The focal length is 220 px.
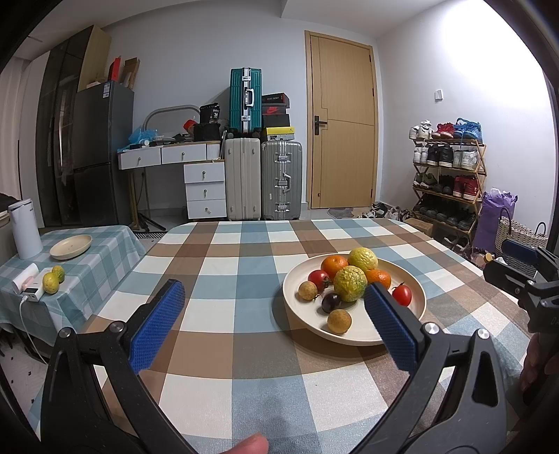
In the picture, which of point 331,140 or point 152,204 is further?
point 331,140

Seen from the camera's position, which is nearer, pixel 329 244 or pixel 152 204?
pixel 329 244

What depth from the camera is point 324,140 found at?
89.77 inches

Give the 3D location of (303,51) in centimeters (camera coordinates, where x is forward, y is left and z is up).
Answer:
(190.9, -33.6, 192.2)

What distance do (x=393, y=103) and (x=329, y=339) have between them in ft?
9.01

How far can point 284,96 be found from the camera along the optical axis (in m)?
1.77

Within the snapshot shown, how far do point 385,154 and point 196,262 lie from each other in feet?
8.78

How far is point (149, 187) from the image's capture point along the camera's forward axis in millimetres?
2020

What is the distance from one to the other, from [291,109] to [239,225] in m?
1.97

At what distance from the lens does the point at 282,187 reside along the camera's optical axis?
5.943 feet

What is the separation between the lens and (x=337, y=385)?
0.483 ft

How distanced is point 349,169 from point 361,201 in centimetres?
44.6

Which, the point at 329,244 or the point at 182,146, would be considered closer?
the point at 329,244

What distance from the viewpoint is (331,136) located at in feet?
7.46

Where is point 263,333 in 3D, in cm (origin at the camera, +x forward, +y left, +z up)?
(22.0, 1.1, -13.1)

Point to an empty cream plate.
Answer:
[70, 246]

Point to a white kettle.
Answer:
[24, 229]

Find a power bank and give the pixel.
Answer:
(31, 295)

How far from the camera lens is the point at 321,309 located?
0.26 meters

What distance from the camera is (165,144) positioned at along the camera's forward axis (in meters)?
1.60
